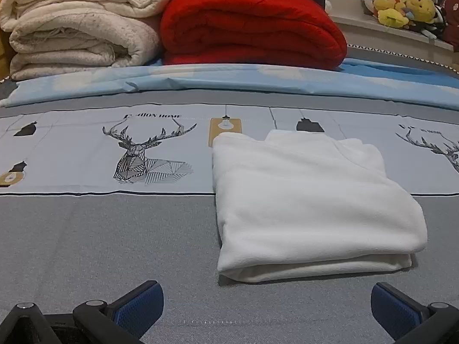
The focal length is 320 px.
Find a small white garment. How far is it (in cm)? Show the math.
Location: (304, 204)
Edge pixels: (216, 208), (413, 198)
Span in the image = √((413 - 216)² + (208 - 198)²) = 197 px
True span ≈ 23.1 cm
Distance = focal length · true span / span in the image = 320 · 23.1 / 197 = 37.5 cm
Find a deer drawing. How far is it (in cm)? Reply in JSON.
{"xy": [132, 169], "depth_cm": 45.6}
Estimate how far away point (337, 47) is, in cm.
87.2
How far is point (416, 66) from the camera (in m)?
1.23
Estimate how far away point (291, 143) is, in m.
0.47
